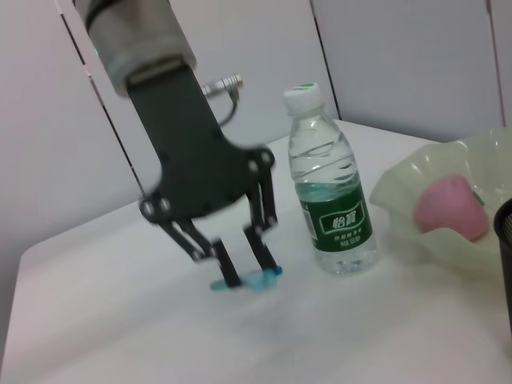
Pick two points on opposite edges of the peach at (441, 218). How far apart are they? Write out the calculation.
True size ≈ 5.6 cm
Edge pixels: (422, 231), (476, 198)
Apparent size = √((476 − 422)² + (231 − 198)²) = 63 px
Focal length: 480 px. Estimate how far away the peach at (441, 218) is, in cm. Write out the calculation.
Distance = focal length × true size / apparent size = 480 × 5.6 / 63 = 42.7 cm
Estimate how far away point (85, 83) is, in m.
0.775
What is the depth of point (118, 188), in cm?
85.1
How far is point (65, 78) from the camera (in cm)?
76.1
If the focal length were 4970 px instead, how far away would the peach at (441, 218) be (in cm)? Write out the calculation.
Distance = focal length × true size / apparent size = 4970 × 5.6 / 63 = 441.8 cm
